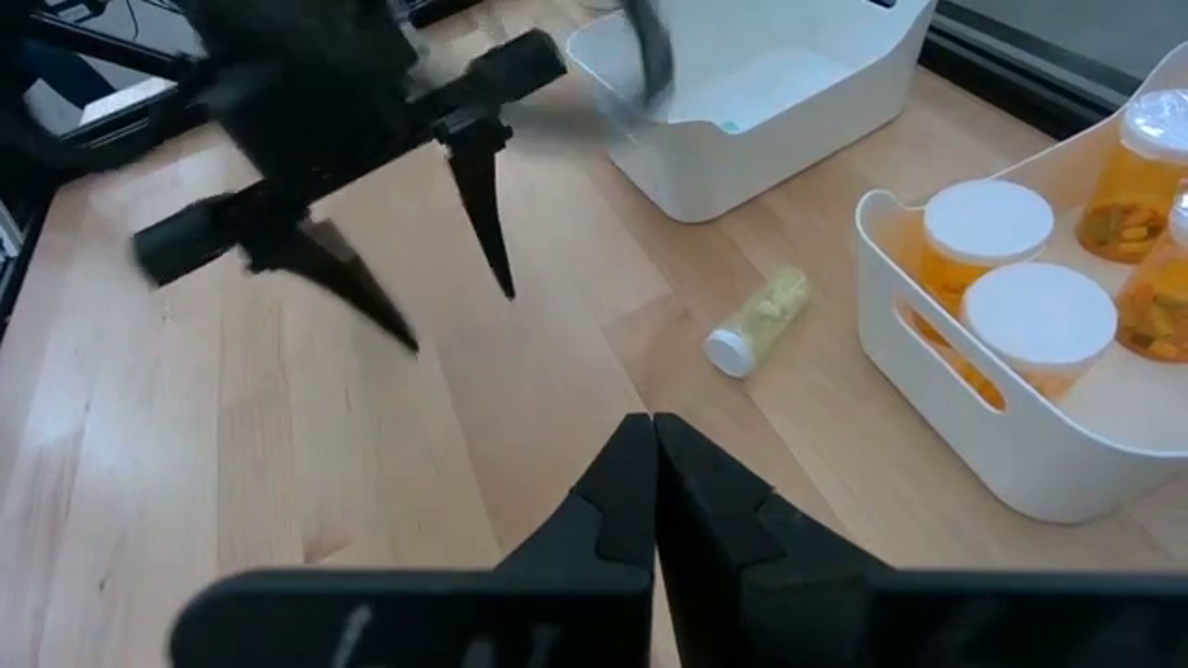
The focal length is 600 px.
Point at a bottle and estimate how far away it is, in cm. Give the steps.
Position in the image: (739, 342)
Edges: (745, 305), (776, 336)
Apparent size = √((776 - 745)² + (336 - 305)²) = 44 px
Physical size ≈ 2.2 cm
Depth = focal length × physical size / apparent size = 600 × 2.2 / 44 = 30.0 cm
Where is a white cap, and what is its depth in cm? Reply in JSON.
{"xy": [988, 216], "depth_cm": 24.1}
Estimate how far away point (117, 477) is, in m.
0.36
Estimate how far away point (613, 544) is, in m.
0.06
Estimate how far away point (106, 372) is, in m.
0.42
